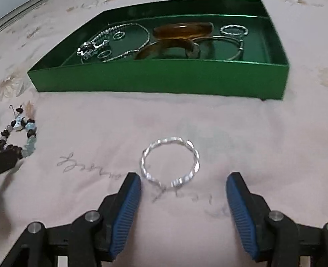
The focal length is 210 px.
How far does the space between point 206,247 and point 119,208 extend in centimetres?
5.1

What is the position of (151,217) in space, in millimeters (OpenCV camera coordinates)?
(-8, 50, 114)

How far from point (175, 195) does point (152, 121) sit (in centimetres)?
6.5

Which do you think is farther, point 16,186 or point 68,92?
point 68,92

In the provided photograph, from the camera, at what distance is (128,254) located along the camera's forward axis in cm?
10.2

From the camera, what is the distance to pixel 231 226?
0.10 meters

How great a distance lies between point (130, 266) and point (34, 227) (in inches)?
2.25

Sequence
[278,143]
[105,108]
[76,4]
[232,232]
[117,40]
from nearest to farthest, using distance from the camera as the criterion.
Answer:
[232,232] < [278,143] < [105,108] < [117,40] < [76,4]

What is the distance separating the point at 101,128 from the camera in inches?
6.67

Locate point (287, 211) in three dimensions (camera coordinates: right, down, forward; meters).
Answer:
(0.070, 0.046, 0.096)

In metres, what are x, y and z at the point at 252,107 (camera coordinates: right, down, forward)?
(0.070, -0.020, 0.151)

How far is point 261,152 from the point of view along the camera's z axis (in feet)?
0.41

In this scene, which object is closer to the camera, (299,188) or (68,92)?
(299,188)

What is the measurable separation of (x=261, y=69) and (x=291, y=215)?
4.16 inches

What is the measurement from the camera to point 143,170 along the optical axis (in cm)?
13.6

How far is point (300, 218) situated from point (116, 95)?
0.601ft

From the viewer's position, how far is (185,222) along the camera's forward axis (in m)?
0.11

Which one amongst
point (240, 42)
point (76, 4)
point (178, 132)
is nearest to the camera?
point (178, 132)

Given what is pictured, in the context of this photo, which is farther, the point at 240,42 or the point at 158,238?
the point at 240,42

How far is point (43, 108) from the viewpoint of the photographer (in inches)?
8.34

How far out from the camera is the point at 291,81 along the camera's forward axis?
0.521 ft

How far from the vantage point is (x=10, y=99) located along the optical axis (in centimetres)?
24.9

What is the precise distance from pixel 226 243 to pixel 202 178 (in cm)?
4.4
